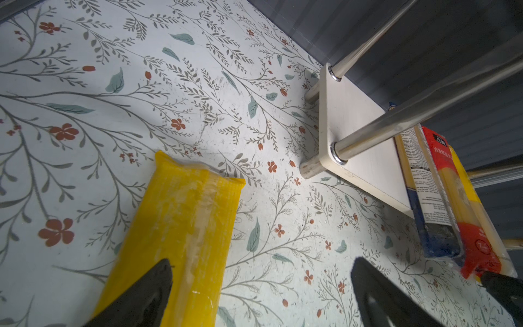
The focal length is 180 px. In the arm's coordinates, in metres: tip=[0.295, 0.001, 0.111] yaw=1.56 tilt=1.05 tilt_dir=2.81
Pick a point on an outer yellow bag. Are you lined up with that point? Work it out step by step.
Outer yellow bag: at (180, 229)
Spot straight below the gripper: (216, 271)
Gap right in the picture ≈ -0.033 m
Gap up in the picture ≈ 0.027 m
Picture right, in the arm's axes = (cos(yaw), sin(yaw)) = (cos(1.56), sin(1.56)) = (0.011, 1.000)
Picture up, in the arm's axes = (-sin(yaw), cos(yaw)) = (-1.000, 0.011)
Move = gap right * picture right + gap up * picture up = -0.033 * (0.011, 1.000) + 0.027 * (-1.000, 0.011) = (-0.027, -0.033) m
Target = tip + move = (0.295, 0.001) + (-0.027, -0.033) = (0.268, -0.032) m
Length of the move = sqrt((-0.027)^2 + (-0.033)^2) = 0.043 m
Lined up (within 0.02 m)? 0.043 >= 0.02, so no
